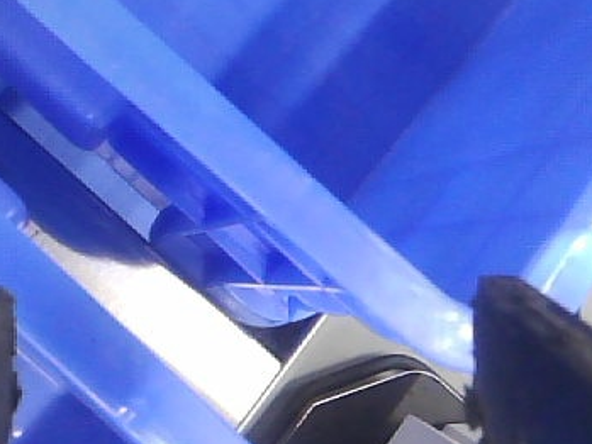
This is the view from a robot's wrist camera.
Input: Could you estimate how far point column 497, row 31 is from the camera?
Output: 16.0 inches
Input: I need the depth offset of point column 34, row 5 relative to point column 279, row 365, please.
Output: -6.8 inches
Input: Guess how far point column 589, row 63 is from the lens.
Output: 10.9 inches
